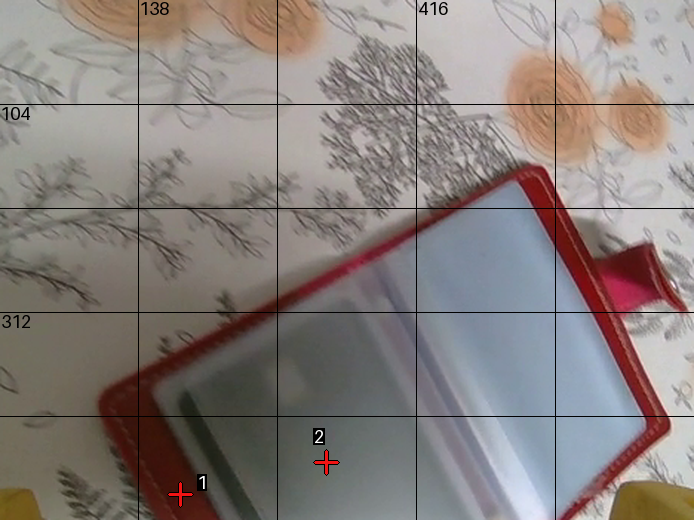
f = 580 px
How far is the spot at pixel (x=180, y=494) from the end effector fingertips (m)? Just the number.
0.057
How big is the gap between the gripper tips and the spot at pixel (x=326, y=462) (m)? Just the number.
0.055
